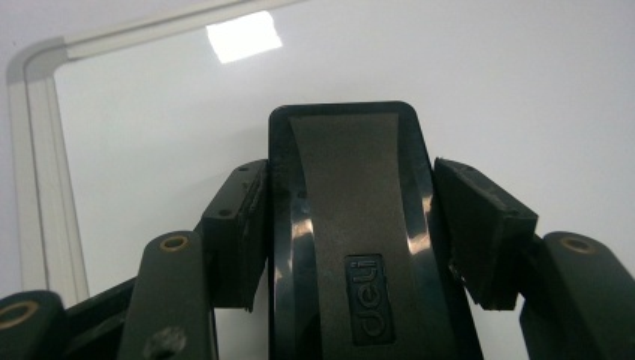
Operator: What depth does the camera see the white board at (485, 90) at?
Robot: In this image, the depth of the white board at (485, 90) is roughly 0.160 m.
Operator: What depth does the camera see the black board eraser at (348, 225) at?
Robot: In this image, the depth of the black board eraser at (348, 225) is roughly 0.085 m.
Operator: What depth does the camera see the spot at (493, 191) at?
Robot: In this image, the depth of the spot at (493, 191) is roughly 0.076 m.
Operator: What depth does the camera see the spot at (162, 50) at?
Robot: In this image, the depth of the spot at (162, 50) is roughly 0.159 m.
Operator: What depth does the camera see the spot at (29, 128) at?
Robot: In this image, the depth of the spot at (29, 128) is roughly 0.130 m.
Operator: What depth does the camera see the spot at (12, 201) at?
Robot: In this image, the depth of the spot at (12, 201) is roughly 0.127 m.
